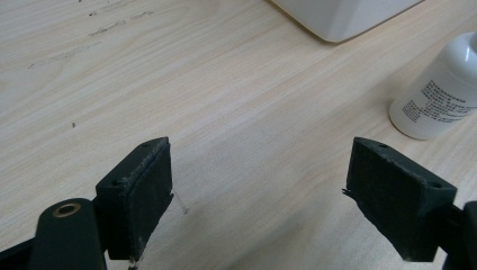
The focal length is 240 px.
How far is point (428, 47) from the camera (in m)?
0.183
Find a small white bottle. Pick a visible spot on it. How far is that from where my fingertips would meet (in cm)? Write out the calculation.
Where the fingertips would meet: at (260, 149), depth ≈ 11.2 cm
Small white bottle: at (441, 89), depth ≈ 11.4 cm
Ahead = object depth - fingertip depth = 11.4 - 11.2 = 0.2 cm
Right of the fingertips ≈ 8.6 cm
Down from the fingertips ≈ -2.8 cm
Straight-line distance = √(ahead² + right² + down²) = √(0.2² + 8.6² + (-2.8)²) = 9.0 cm
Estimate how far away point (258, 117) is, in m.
0.149
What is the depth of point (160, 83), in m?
0.161
